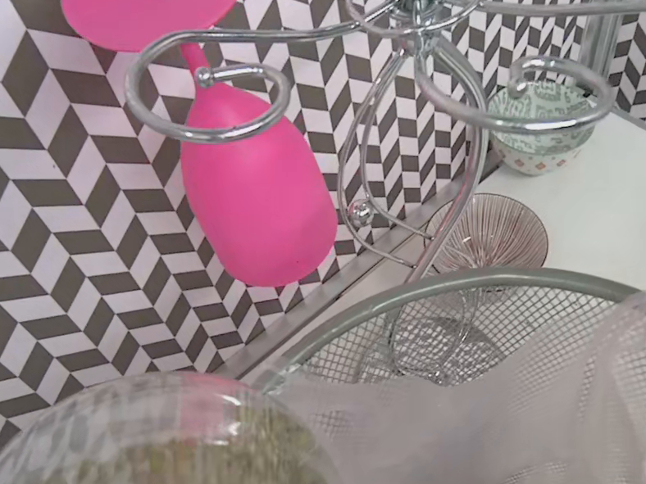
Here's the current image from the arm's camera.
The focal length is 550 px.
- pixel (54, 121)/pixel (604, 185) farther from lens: pixel (604, 185)
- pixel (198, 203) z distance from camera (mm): 314
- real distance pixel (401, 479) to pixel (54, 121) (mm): 260
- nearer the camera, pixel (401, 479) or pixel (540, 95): pixel (401, 479)
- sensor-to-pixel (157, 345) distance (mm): 459
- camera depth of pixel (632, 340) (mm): 195
